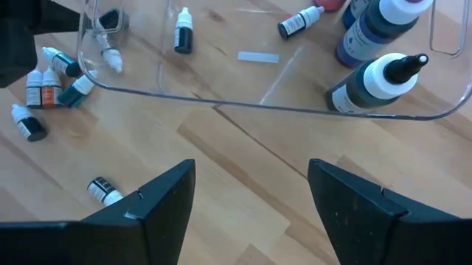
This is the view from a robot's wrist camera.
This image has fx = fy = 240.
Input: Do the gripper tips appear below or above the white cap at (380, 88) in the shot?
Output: below
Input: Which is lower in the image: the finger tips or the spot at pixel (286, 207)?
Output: the spot at pixel (286, 207)
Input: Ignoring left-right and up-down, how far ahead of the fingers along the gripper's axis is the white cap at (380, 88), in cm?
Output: 5.4
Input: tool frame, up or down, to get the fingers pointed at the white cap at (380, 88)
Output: up
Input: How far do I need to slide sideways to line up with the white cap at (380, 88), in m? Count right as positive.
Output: +0.081
